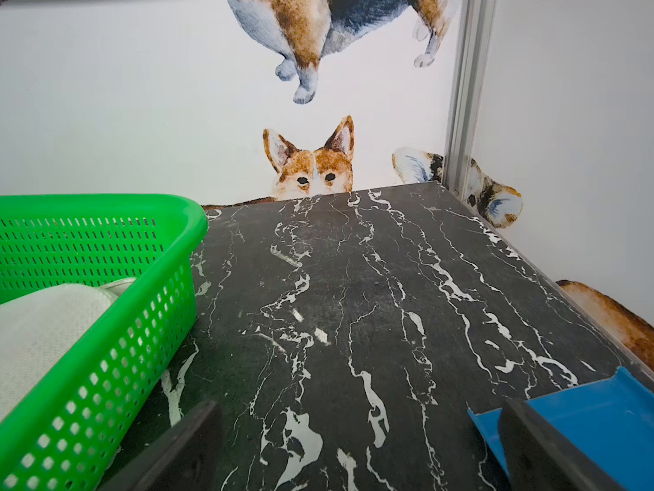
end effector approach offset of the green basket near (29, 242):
18.8 centimetres
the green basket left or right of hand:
left
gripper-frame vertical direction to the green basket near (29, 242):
down
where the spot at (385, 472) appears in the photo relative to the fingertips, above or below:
below
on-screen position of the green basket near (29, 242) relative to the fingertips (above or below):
above
